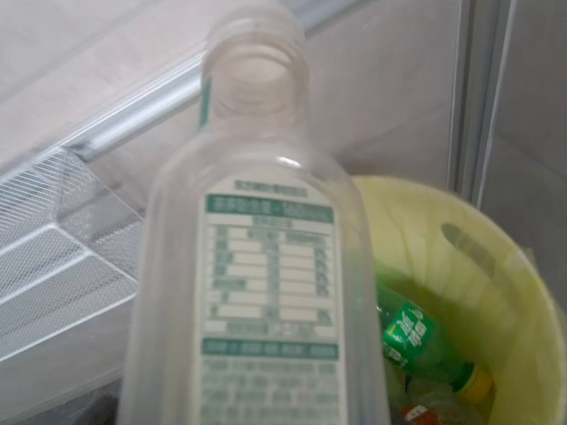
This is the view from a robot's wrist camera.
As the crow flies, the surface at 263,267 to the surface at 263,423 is 3 cm.
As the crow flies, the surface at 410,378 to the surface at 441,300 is 8 cm.
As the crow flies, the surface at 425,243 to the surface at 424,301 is 8 cm.
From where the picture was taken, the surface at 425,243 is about 33 cm away.
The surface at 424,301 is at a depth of 38 cm.
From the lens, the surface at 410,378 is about 35 cm away.
